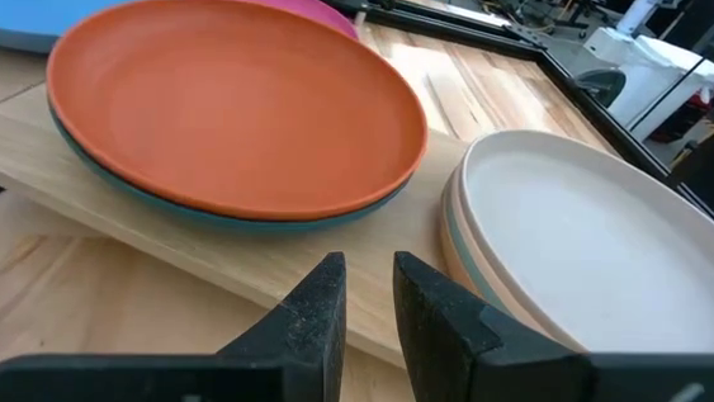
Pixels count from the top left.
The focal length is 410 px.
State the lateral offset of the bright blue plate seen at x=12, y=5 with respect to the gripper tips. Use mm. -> Left: 280 mm.
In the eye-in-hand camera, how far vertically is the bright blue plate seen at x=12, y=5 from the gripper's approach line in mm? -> Up: 84 mm.
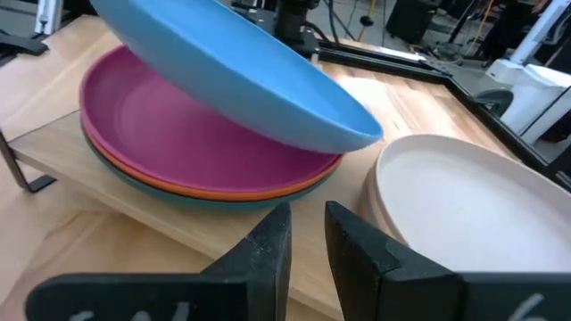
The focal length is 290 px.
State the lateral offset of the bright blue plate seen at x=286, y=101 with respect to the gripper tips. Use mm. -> Left: 10 mm.
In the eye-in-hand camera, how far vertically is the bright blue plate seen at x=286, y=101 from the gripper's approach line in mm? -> Up: 35 mm.
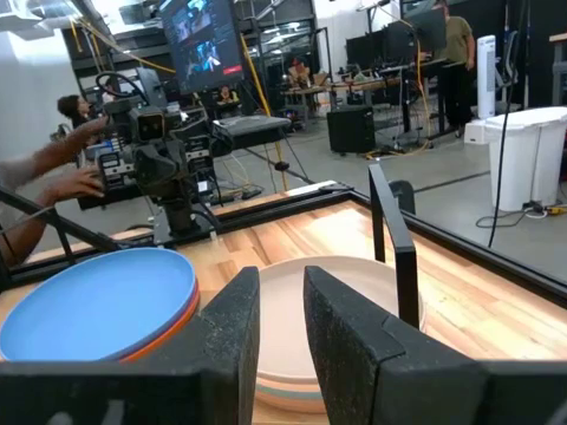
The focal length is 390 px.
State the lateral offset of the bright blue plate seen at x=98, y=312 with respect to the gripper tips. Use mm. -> Left: 184 mm.
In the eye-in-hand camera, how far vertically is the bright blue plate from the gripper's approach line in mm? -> Down: 203 mm.
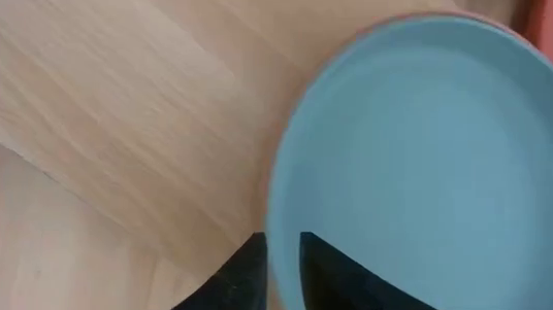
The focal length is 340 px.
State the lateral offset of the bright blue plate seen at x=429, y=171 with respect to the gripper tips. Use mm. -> Right: 75 mm.
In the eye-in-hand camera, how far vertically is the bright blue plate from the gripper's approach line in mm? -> Up: 5 mm.
